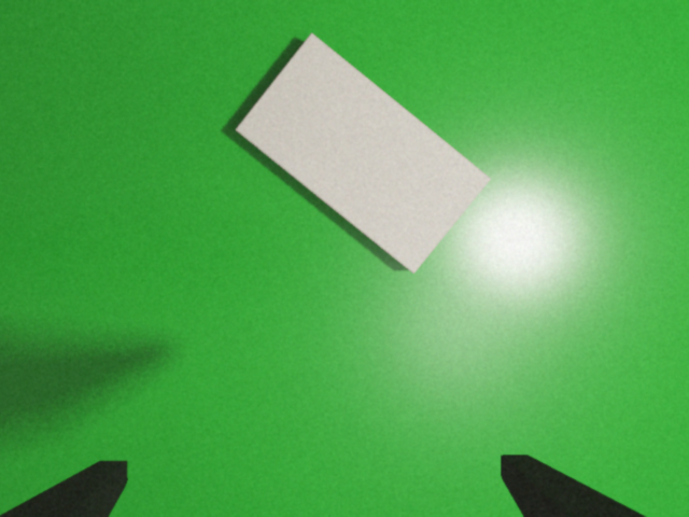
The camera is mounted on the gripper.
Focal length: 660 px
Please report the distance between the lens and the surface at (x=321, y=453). 45.1 centimetres
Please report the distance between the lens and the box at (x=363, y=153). 41.2 centimetres
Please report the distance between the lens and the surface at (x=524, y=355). 44.8 centimetres
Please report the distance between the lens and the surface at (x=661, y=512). 45.3 centimetres
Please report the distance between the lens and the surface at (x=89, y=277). 44.5 centimetres
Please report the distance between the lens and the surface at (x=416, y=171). 41.3 centimetres
